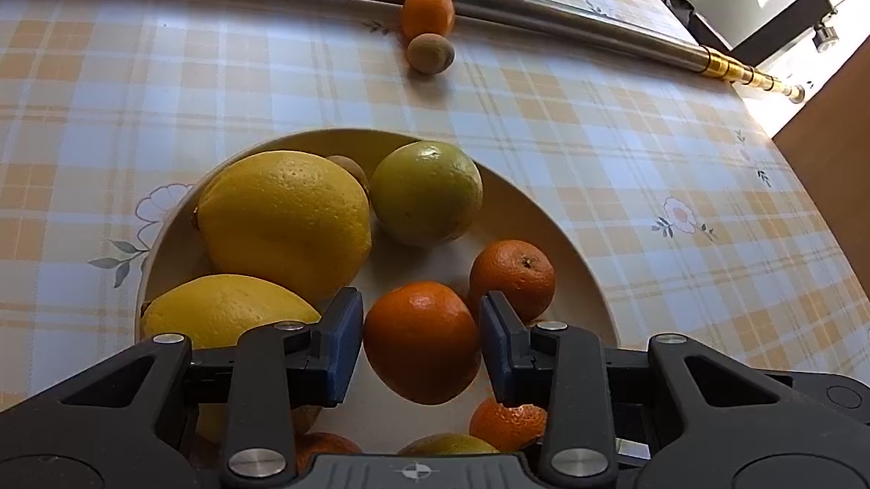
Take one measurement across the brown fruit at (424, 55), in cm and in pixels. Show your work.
Physical size ≈ 2.9 cm
Edges: (408, 64), (450, 43)
Size in pixels = √((450 - 408)² + (64 - 43)²) = 47 px
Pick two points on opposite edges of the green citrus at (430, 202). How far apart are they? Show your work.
Physical size ≈ 4.4 cm
Edges: (408, 144), (446, 242)
Size in pixels = √((446 - 408)² + (242 - 144)²) = 105 px
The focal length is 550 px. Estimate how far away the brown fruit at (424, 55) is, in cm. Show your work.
Depth = focal length · physical size / size in pixels = 550 · 2.9 / 47 = 33.9 cm
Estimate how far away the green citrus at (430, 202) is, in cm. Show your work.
Depth = focal length · physical size / size in pixels = 550 · 4.4 / 105 = 23.0 cm
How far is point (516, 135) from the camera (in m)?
0.33
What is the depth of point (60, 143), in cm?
21.1
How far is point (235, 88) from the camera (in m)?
0.27
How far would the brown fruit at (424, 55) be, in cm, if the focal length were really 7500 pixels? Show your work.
Depth = focal length · physical size / size in pixels = 7500 · 2.9 / 47 = 462.8 cm
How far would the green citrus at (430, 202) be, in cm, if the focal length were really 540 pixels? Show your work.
Depth = focal length · physical size / size in pixels = 540 · 4.4 / 105 = 22.6 cm
